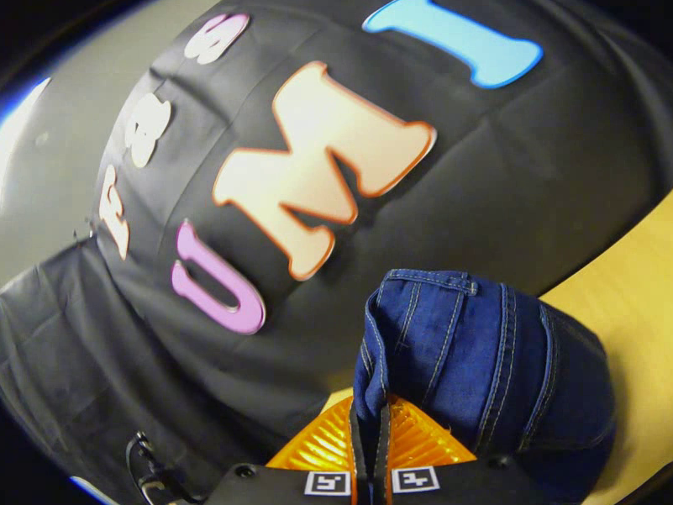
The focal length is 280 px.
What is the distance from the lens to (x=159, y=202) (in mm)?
571

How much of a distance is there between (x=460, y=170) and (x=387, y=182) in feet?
0.363

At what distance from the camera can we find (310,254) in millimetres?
478

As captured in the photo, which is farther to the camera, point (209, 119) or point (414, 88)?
point (209, 119)

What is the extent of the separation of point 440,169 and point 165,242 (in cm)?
65.0

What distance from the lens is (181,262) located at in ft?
1.935

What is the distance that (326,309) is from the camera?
515 mm

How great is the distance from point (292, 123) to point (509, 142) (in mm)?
342

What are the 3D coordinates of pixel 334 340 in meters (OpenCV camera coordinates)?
(-0.007, 0.211, 0.542)

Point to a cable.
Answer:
(154, 479)

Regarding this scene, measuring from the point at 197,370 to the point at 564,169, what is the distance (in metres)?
1.078

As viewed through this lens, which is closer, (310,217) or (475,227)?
(475,227)

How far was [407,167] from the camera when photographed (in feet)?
1.209

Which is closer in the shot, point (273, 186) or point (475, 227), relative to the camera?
point (475, 227)

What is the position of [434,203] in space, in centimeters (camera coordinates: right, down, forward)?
(14.2, -8.4, 37.1)

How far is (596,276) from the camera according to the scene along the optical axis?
0.260 metres

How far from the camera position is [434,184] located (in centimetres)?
36.1

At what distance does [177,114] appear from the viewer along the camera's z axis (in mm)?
495
